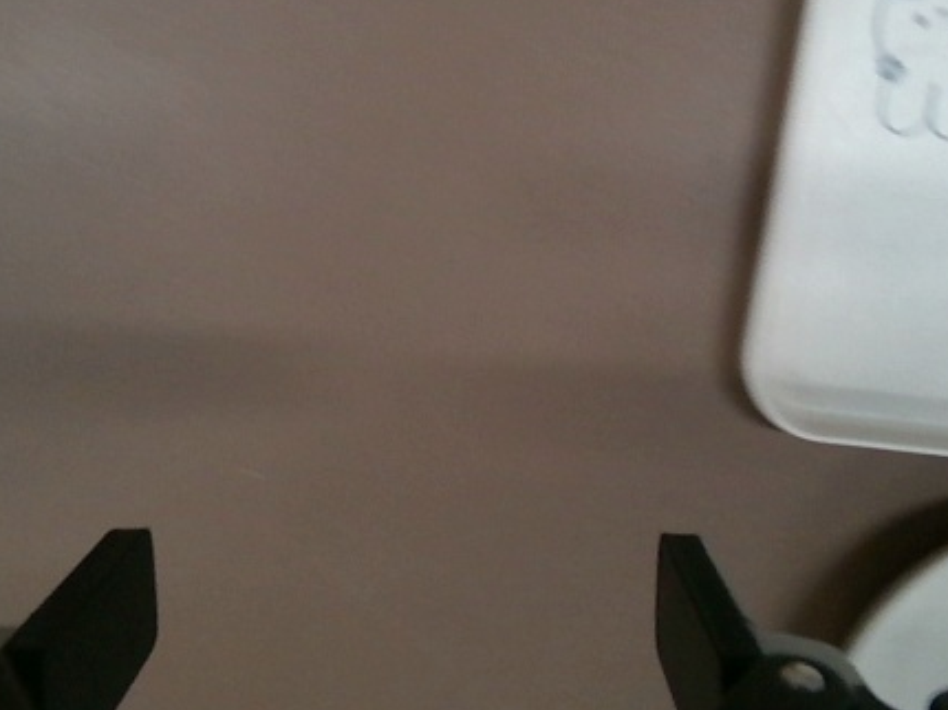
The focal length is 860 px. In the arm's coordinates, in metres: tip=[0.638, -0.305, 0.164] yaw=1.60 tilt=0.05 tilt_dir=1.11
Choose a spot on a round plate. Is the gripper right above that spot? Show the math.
Round plate: pixel (929, 642)
Where the gripper would land: (414, 372)
Offset right in the picture ≈ 0.209 m
Offset up in the picture ≈ -0.120 m
Picture right, in the arm's axes = (cos(yaw), sin(yaw)) = (cos(1.60), sin(1.60)) = (-0.029, 1.000)
Picture up, in the arm's axes = (-sin(yaw), cos(yaw)) = (-1.000, -0.029)
Move = offset right × picture right + offset up × picture up = 0.209 × (-0.029, 1.000) + (-0.120) × (-1.000, -0.029) = (0.114, 0.212) m
Target = tip + move = (0.638, -0.305) + (0.114, 0.212) = (0.752, -0.093) m
Distance to move = √(0.114² + 0.212²) = 0.241 m
Lined up (within 0.02 m)? 0.241 ≥ 0.02, so no
